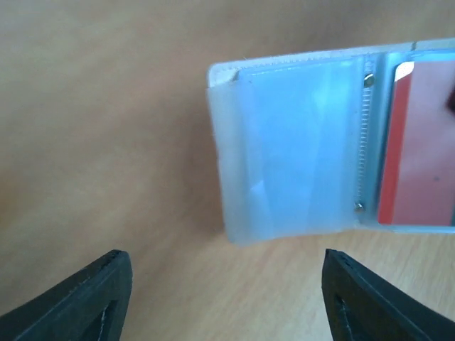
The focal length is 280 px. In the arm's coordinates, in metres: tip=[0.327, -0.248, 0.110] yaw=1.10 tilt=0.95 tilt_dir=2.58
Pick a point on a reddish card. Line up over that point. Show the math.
Reddish card: pixel (417, 186)
Where the gripper would land: (209, 290)
Error right in the picture ≈ 0.102 m
Error up in the picture ≈ 0.046 m
Picture right, in the arm's axes = (cos(yaw), sin(yaw)) = (cos(1.10), sin(1.10)) = (0.454, 0.891)
Picture up, in the arm's axes = (-sin(yaw), cos(yaw)) = (-0.891, 0.454)
Move = error right × picture right + error up × picture up = 0.102 × (0.454, 0.891) + 0.046 × (-0.891, 0.454) = (0.005, 0.112) m
Target = tip + move = (0.327, -0.248) + (0.005, 0.112) = (0.332, -0.136) m
Length of the move = √(0.005² + 0.112²) = 0.112 m
Lined up already (within 0.02 m)? 0.112 ≥ 0.02, so no
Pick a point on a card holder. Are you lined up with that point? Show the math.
Card holder: pixel (301, 120)
Where the gripper would land: (209, 290)
Error right in the picture ≈ 0.038 m
Error up in the picture ≈ 0.072 m
Picture right, in the arm's axes = (cos(yaw), sin(yaw)) = (cos(1.10), sin(1.10)) = (0.454, 0.891)
Picture up, in the arm's axes = (-sin(yaw), cos(yaw)) = (-0.891, 0.454)
Move = error right × picture right + error up × picture up = 0.038 × (0.454, 0.891) + 0.072 × (-0.891, 0.454) = (-0.047, 0.067) m
Target = tip + move = (0.327, -0.248) + (-0.047, 0.067) = (0.280, -0.181) m
Length of the move = √((-0.047)² + 0.067²) = 0.082 m
Lined up (within 0.02 m)? 0.082 ≥ 0.02, so no
